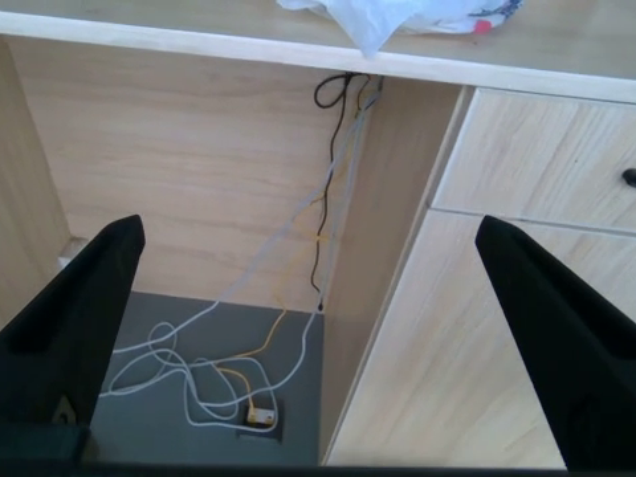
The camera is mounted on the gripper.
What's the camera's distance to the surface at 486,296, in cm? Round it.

about 57 centimetres

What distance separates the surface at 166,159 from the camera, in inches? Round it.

about 40 inches

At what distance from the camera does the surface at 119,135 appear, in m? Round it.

about 0.99 metres

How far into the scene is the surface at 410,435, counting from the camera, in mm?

about 832 millimetres

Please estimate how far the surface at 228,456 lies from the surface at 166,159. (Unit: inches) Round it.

about 29 inches

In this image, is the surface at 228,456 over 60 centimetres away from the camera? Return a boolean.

true

